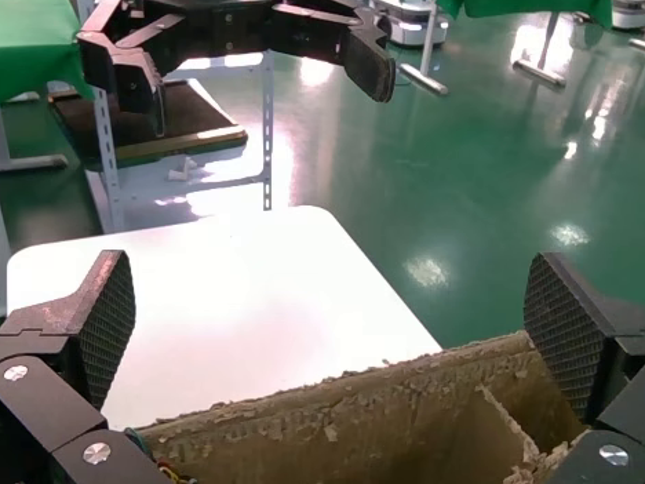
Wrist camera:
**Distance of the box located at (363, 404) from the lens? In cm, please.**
45.7 cm

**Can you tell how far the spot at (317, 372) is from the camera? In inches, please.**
32.8 in

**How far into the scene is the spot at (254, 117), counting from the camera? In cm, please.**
320.9 cm

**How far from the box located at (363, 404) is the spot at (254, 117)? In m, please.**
2.891 m

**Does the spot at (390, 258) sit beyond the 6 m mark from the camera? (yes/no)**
no

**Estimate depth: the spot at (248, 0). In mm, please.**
307 mm

